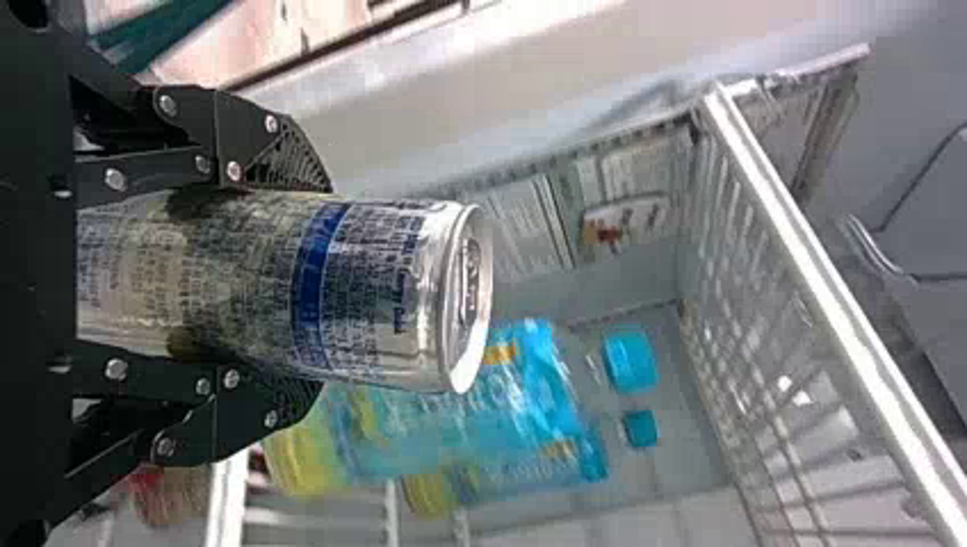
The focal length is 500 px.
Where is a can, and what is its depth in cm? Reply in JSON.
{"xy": [334, 288], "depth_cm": 12.0}
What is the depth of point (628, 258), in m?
0.41
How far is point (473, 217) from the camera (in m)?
0.13
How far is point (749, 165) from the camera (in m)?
0.24
